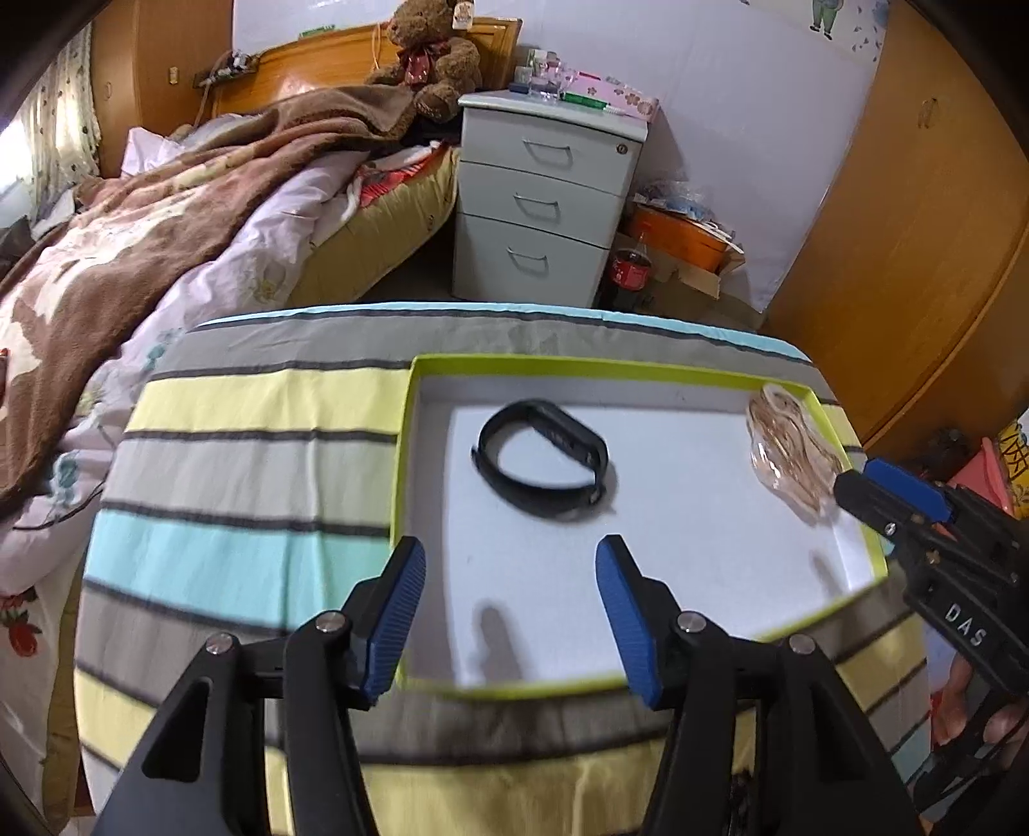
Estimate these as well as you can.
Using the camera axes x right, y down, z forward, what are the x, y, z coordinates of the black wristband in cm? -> [2.0, -1.1, 19.7]
